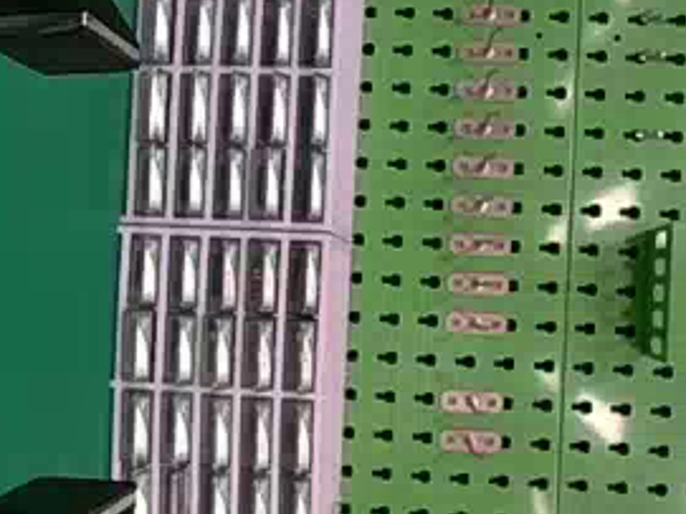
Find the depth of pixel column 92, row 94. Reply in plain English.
The camera sees pixel column 92, row 94 at a depth of 55.1 cm.
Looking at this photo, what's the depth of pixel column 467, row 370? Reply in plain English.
The photo places pixel column 467, row 370 at a depth of 67.6 cm.
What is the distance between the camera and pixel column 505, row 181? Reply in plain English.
Measured from the camera, pixel column 505, row 181 is 68.2 cm away.
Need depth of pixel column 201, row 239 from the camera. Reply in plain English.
From the viewpoint of this photo, pixel column 201, row 239 is 58.2 cm away.
